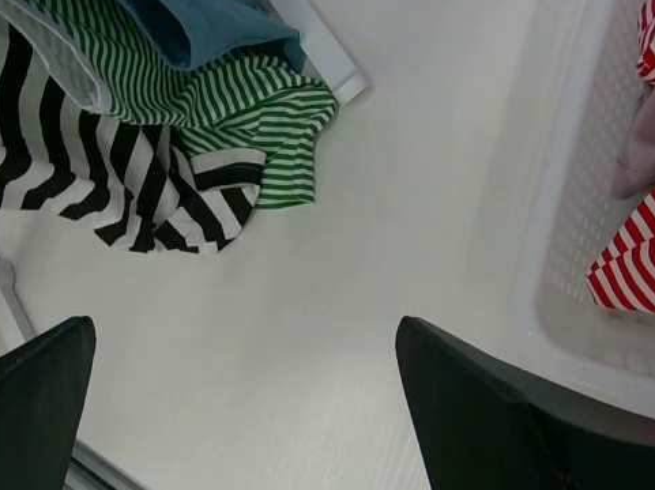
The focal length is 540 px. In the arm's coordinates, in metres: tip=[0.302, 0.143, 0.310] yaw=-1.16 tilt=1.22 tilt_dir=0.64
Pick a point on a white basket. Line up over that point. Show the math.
White basket: pixel (573, 335)
Spot straight below the gripper: (457, 378)
Error right in the picture ≈ 0.079 m
Error up in the picture ≈ 0.018 m
Picture right, in the arm's axes = (cos(yaw), sin(yaw)) = (cos(-1.16), sin(-1.16)) = (0.399, -0.917)
Picture up, in the arm's axes = (-sin(yaw), cos(yaw)) = (0.917, 0.399)
Move = error right · picture right + error up · picture up = 0.079 · (0.399, -0.917) + 0.018 · (0.917, 0.399) = (0.048, -0.065) m
Goal = tip + move = (0.302, 0.143) + (0.048, -0.065) = (0.350, 0.078) m
Distance to move = √(0.048² + (-0.065)²) = 0.081 m
Lined up before moving (within 0.02 m)? 0.081 ≥ 0.02, so no
